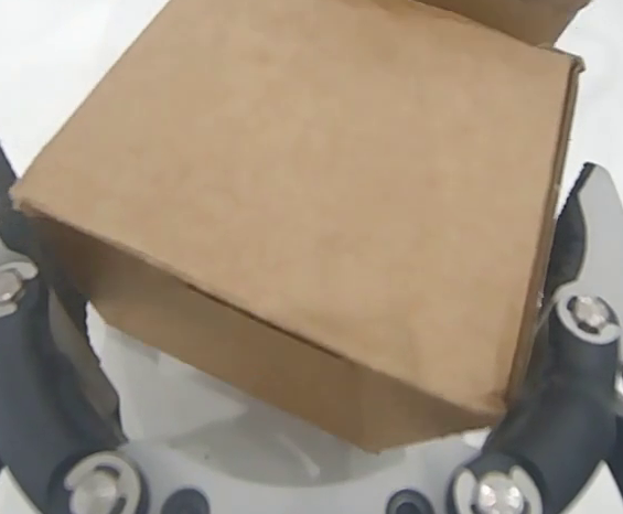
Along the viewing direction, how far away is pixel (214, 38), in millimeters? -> around 94 millimeters
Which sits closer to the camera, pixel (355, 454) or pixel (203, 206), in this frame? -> pixel (203, 206)
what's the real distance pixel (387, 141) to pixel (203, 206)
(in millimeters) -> around 33 millimeters
